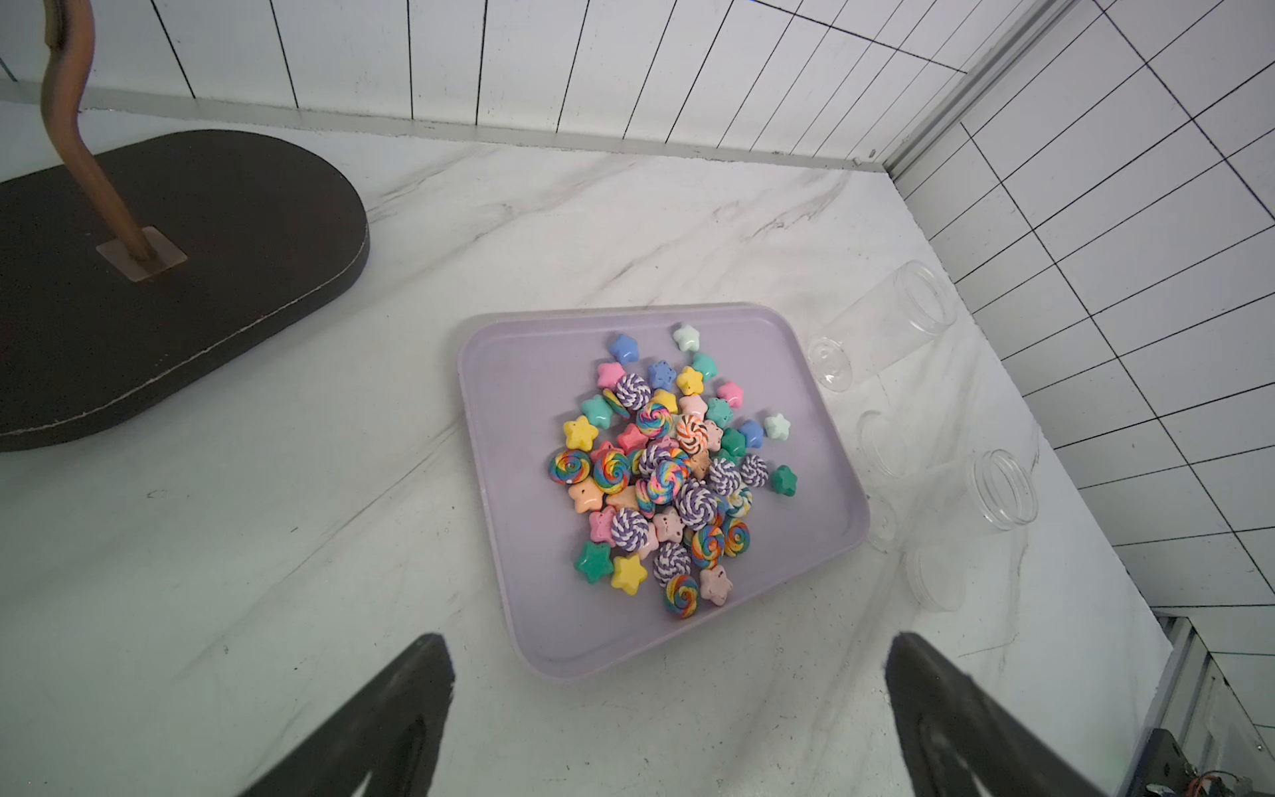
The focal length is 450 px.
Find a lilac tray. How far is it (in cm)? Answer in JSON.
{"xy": [528, 360], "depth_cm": 31.3}
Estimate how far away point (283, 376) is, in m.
0.248
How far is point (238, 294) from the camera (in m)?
0.237
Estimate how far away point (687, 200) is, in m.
0.472
